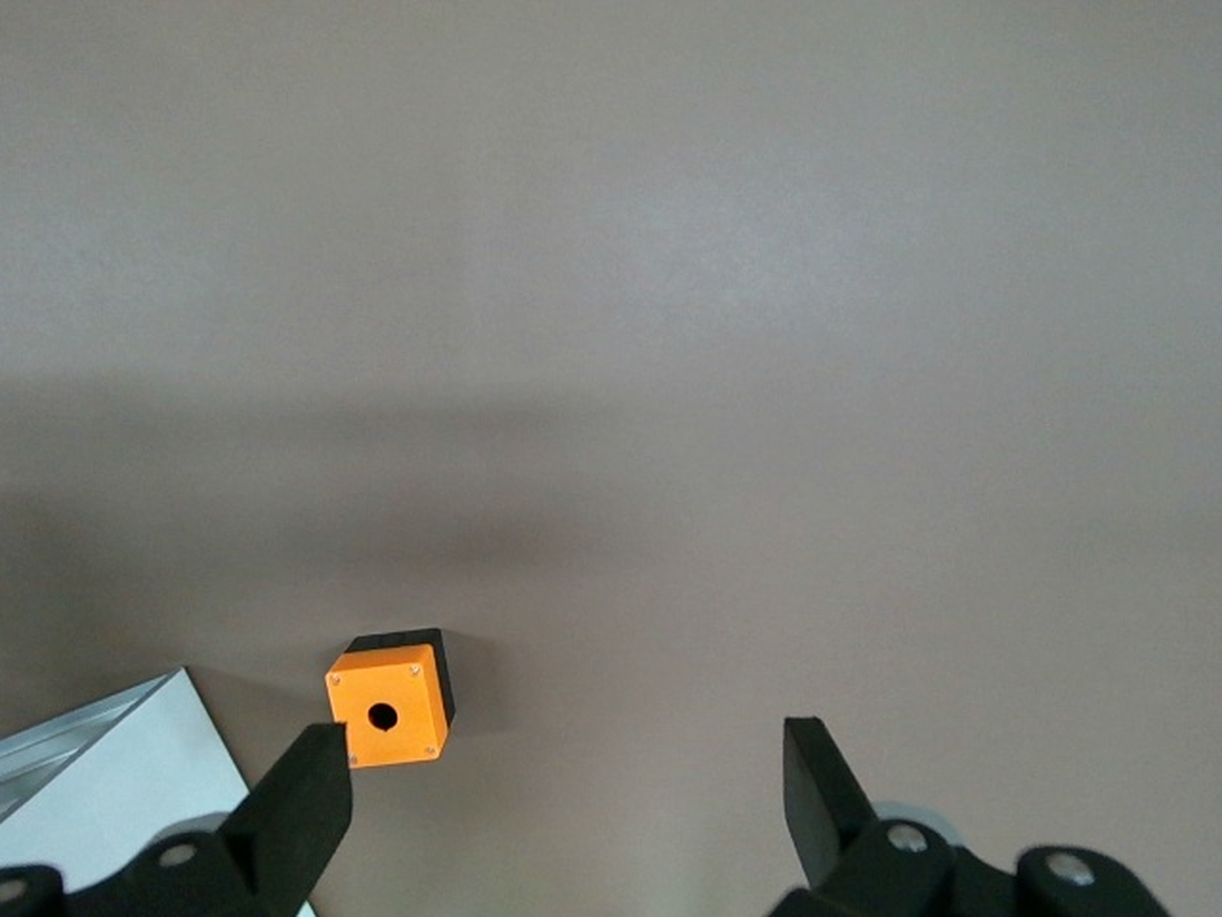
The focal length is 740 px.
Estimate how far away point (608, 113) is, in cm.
51.9
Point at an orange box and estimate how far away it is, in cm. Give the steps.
Position in the image: (388, 686)
Endpoints: (383, 635), (397, 762)
Size in pixels = sqrt((397 - 383)^2 + (762 - 635)^2) = 128 px
Real size: about 9.7 cm
Distance from the camera = focal length * real size / size in pixels = 740 * 9.7 / 128 = 56.1 cm
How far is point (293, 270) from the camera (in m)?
0.540
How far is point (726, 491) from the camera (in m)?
0.574
